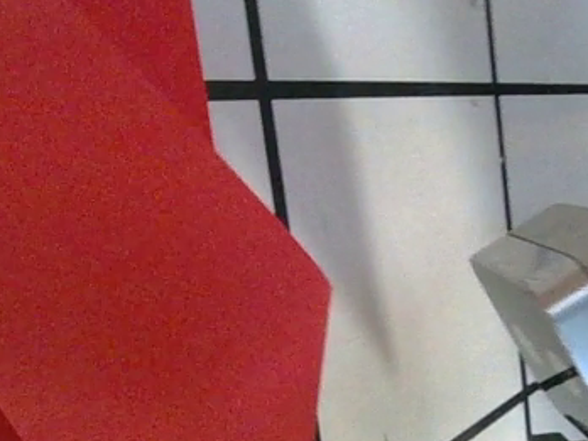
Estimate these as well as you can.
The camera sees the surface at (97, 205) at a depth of 0.112 m.
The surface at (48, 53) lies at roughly 0.107 m from the camera.
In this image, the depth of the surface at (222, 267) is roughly 0.129 m.
